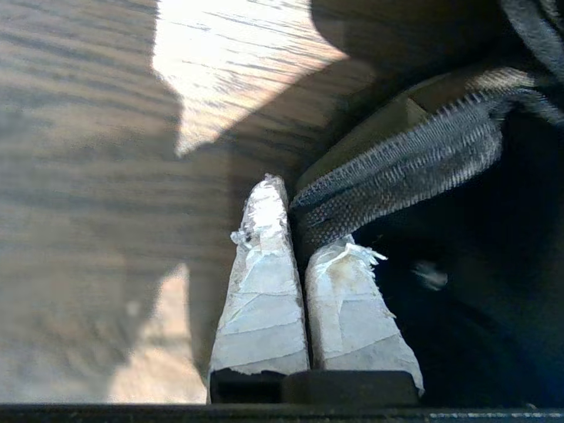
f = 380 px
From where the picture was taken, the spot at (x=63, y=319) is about 200 millimetres away.
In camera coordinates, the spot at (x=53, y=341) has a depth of 197 millimetres.
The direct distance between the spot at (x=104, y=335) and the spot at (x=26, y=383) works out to 45 millimetres.
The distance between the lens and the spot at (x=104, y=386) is 212 millimetres.
